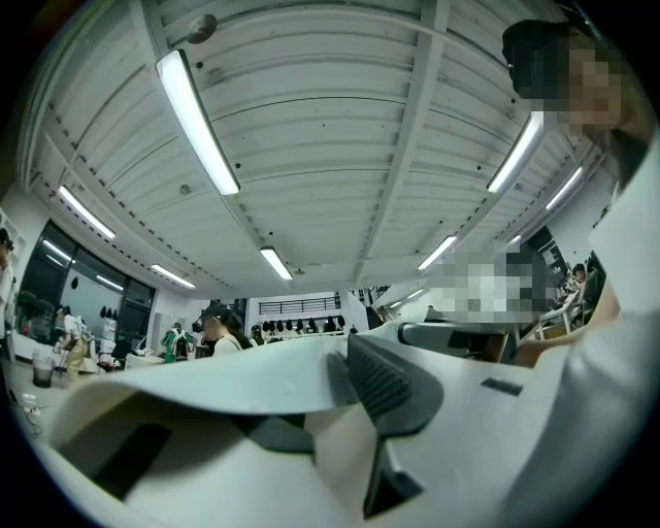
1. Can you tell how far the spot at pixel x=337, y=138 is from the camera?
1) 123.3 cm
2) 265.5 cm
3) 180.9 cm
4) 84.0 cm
1) 123.3 cm
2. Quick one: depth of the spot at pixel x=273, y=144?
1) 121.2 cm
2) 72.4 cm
1) 121.2 cm
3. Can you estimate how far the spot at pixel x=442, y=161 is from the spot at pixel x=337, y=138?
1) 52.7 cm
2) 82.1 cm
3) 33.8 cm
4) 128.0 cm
4) 128.0 cm
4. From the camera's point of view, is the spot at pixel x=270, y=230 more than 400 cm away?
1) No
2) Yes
1) No
